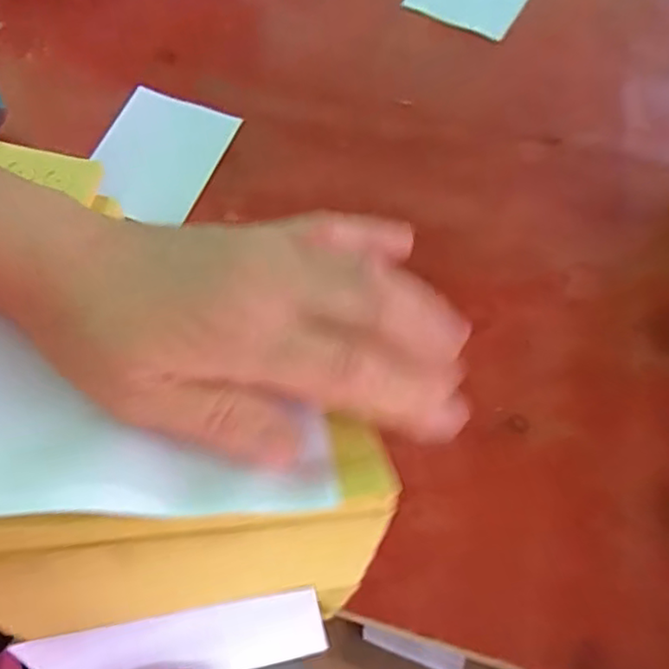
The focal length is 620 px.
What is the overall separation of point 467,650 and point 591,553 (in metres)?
0.105

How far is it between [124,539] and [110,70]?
55.9cm

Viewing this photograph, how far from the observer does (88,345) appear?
0.664ft

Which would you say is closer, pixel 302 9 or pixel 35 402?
pixel 35 402

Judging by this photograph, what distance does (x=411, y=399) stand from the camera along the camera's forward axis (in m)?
0.219

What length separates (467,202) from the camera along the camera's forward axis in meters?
0.576

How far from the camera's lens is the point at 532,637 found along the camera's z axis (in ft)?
1.326

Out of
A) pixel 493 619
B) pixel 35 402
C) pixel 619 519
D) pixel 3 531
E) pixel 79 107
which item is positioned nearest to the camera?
pixel 3 531

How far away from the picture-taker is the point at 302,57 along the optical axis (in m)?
0.659

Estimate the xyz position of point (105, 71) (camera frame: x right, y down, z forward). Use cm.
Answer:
(-23.4, -26.2, 60.9)

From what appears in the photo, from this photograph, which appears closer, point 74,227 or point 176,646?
point 74,227

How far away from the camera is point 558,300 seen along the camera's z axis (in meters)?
0.549

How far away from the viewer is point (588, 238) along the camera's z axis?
23.14 inches

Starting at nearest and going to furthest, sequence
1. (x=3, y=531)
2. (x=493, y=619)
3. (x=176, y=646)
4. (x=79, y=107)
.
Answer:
(x=3, y=531) < (x=176, y=646) < (x=493, y=619) < (x=79, y=107)

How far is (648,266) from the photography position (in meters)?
0.586

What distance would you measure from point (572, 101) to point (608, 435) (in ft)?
1.144

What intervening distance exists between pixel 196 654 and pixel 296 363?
0.720ft

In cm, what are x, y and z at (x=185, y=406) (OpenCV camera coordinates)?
(-5.1, 2.4, 20.0)

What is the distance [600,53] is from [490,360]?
39.6 centimetres

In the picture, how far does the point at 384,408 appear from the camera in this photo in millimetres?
216

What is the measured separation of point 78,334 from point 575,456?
1.267ft

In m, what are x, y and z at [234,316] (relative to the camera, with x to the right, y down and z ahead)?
(-0.036, -0.005, 0.212)
